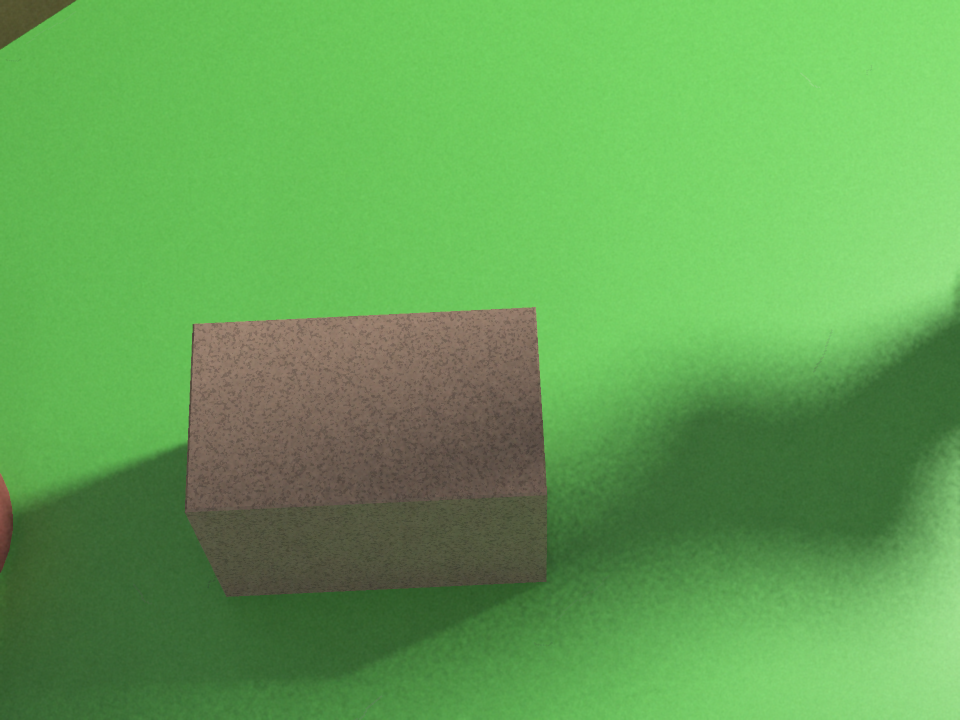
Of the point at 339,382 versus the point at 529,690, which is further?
the point at 529,690

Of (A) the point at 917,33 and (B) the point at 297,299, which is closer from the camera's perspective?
(B) the point at 297,299

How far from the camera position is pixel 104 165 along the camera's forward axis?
0.72 meters

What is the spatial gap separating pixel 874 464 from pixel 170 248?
293 millimetres

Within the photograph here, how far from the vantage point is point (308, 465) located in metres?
0.57

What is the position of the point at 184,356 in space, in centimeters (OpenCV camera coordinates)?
(-11.7, -0.1, 68.1)

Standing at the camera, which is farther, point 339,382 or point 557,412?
point 557,412

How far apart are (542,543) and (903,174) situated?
234 mm

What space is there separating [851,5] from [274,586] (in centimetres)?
35.5

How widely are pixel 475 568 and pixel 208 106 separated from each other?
0.24 m

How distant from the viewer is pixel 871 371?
669 millimetres

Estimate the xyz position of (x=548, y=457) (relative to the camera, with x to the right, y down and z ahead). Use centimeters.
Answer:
(2.6, 3.7, 65.7)

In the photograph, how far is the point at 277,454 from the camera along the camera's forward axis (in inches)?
22.35

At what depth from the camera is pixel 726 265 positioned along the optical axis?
692 millimetres

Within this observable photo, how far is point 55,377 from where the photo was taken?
2.227 feet

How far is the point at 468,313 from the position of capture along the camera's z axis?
23.20 inches

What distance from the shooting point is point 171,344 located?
684 mm

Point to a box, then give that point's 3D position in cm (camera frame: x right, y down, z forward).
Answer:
(368,452), at (-3.7, 3.0, 56.7)
